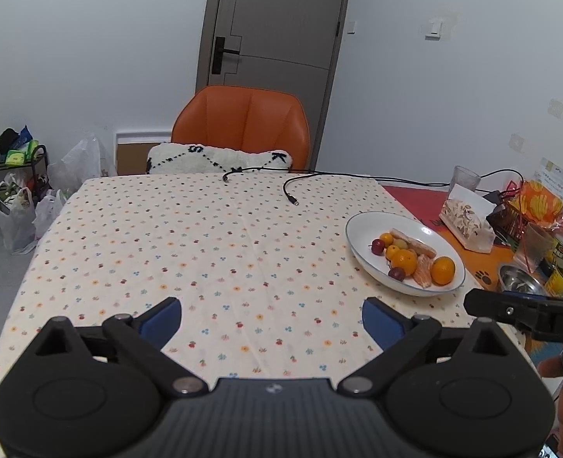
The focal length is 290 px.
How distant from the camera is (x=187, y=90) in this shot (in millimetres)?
1526

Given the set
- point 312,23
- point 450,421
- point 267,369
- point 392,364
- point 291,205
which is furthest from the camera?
point 312,23

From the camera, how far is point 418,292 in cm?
33.7

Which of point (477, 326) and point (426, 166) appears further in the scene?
point (426, 166)

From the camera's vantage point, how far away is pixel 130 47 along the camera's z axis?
1258mm

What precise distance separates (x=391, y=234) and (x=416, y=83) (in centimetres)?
102.0

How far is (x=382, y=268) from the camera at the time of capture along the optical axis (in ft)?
1.356

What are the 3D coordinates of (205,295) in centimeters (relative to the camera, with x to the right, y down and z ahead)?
(-8.7, 7.7, 32.0)

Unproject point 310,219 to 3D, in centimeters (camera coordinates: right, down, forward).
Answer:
(5.2, -1.8, 51.0)

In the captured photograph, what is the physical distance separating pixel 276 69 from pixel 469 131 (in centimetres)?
121.5

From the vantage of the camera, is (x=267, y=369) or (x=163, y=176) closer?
(x=267, y=369)

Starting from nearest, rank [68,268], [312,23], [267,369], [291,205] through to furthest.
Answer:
[267,369]
[68,268]
[291,205]
[312,23]

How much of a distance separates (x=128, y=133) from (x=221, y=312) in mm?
1646

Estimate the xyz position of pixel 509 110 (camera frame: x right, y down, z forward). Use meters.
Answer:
(0.777, -0.401, 0.692)

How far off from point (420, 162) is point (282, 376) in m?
1.174

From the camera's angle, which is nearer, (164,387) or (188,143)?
(164,387)

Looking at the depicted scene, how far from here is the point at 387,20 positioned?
46.29 inches

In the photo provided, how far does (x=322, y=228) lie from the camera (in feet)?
1.620

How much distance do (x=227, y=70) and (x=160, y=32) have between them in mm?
479

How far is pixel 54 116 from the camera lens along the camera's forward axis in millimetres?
1270

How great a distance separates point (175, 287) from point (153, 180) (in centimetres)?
31.4

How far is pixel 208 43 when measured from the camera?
139.3 cm

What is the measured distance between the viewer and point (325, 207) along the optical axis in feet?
1.838
